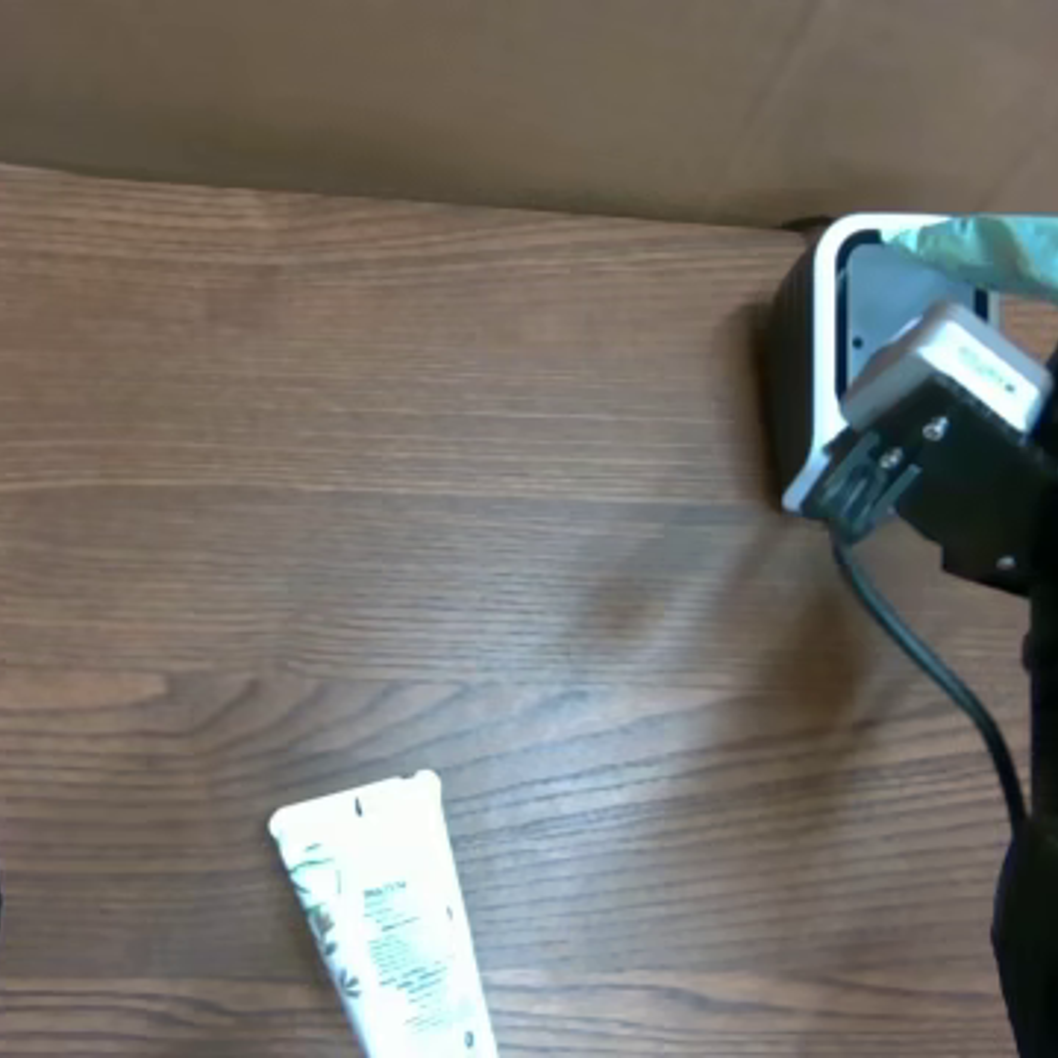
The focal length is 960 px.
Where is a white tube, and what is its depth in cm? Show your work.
Location: (362, 839)
Edge pixels: (317, 943), (464, 912)
Size in the image = √((464 - 317)² + (943 - 912)²) = 150 px
Physical size ≈ 6.0 cm
Depth = focal length × physical size / size in the image = 960 × 6.0 / 150 = 38.4 cm
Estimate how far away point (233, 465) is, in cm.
45.1
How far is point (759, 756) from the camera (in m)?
0.44
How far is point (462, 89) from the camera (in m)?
0.45
